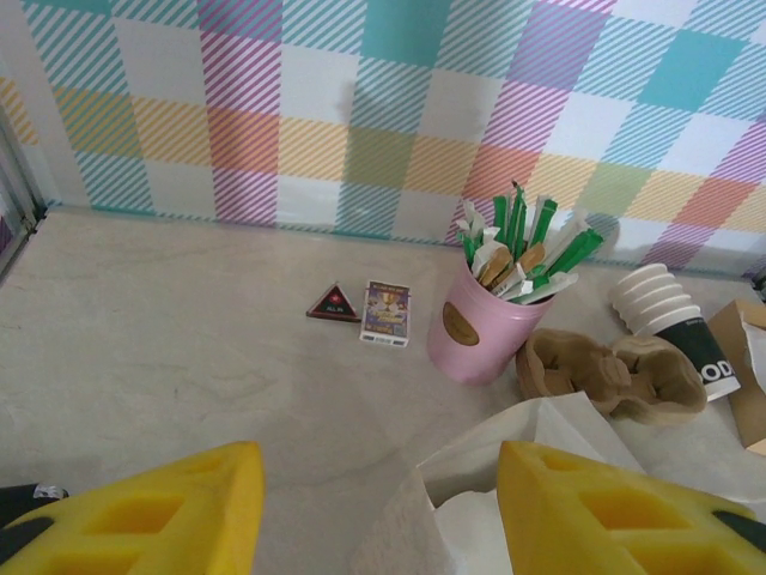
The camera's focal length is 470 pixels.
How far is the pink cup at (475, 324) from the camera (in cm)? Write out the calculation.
Real size ≈ 9.4 cm
Endpoints: (443, 307), (518, 348)
Apparent size = √((518 - 443)² + (348 - 307)²) = 85 px
Distance = focal length · real size / apparent size = 470 · 9.4 / 85 = 52.0 cm
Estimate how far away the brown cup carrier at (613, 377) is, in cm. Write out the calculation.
Real size ≈ 21.9 cm
Endpoints: (517, 370), (701, 384)
Apparent size = √((701 - 517)² + (384 - 370)²) = 185 px
Distance = focal length · real size / apparent size = 470 · 21.9 / 185 = 55.6 cm
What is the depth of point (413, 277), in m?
0.671
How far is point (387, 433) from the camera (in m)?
0.510
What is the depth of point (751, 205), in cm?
72.1
